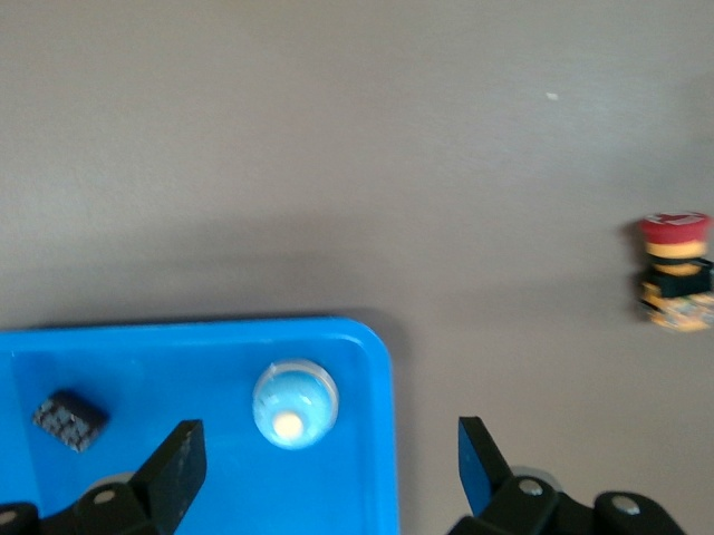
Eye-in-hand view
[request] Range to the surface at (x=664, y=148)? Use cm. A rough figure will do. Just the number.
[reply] 30
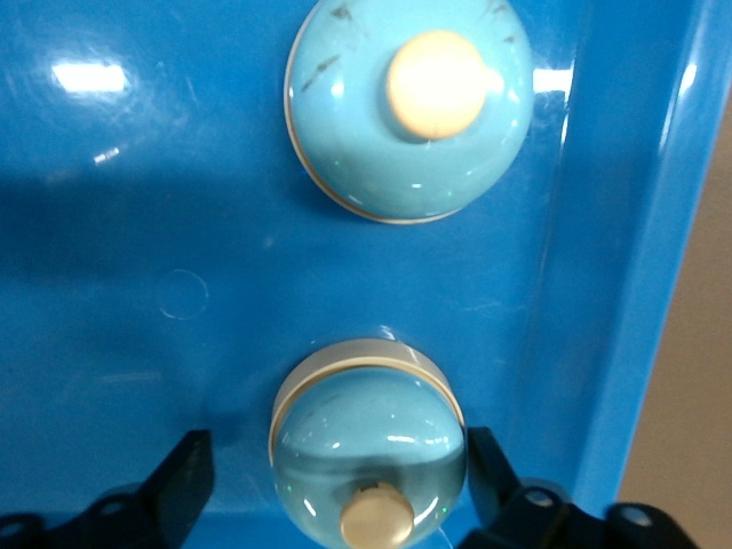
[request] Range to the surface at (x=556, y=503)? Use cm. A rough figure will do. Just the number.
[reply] 10
